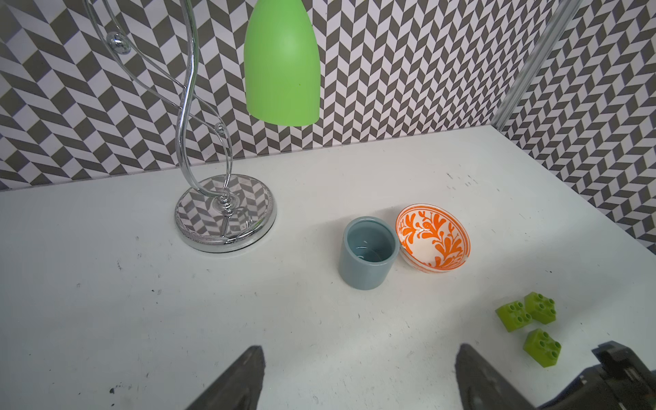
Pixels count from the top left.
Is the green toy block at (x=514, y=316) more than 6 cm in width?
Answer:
No.
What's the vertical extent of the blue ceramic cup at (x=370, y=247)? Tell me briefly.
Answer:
It's 7.3 cm tall.
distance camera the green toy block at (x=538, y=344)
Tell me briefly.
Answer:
The green toy block at (x=538, y=344) sits about 30.3 cm away.
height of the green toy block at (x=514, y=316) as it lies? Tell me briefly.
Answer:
Its top is 2.3 cm up.
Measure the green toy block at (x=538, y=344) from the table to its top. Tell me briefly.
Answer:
I'd say 2.5 cm.
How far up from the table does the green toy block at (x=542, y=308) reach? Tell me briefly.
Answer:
Its top is 2.4 cm up.
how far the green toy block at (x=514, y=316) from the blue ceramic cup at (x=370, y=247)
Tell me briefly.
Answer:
Around 22.0 cm, point to point.
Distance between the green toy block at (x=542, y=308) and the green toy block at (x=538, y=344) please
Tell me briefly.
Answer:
Roughly 6.0 cm in a straight line.
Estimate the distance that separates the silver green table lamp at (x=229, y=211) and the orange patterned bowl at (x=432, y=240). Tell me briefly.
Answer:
I get 33.3 cm.
